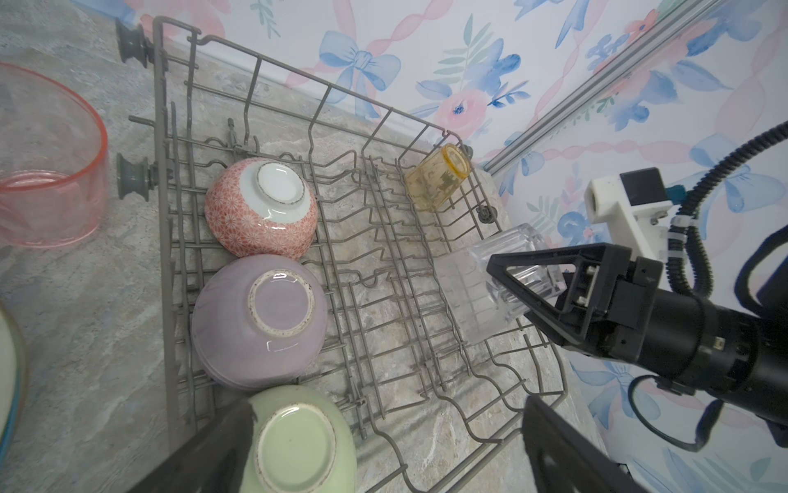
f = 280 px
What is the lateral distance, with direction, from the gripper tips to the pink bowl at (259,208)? That's 117 mm left.
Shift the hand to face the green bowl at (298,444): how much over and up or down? About 56 mm left and 95 mm down.
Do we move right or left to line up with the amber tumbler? Confirmed: right.
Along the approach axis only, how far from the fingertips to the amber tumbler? Roughly 402 mm ahead of the tips.
